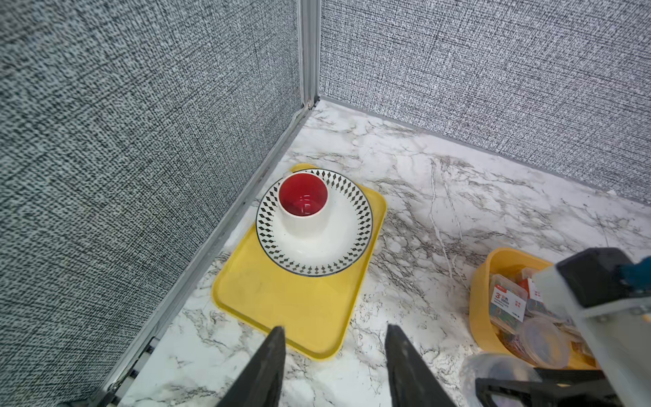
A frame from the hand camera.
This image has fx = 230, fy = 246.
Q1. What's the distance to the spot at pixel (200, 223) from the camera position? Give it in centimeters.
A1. About 42.0 cm

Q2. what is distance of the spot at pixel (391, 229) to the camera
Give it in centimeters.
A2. About 44.0 cm

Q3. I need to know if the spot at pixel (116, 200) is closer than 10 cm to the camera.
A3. No

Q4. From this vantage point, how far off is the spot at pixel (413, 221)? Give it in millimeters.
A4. About 452 mm

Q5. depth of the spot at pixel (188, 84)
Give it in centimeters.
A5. About 31.1 cm

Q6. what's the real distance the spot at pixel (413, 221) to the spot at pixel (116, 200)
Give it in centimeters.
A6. About 45.6 cm

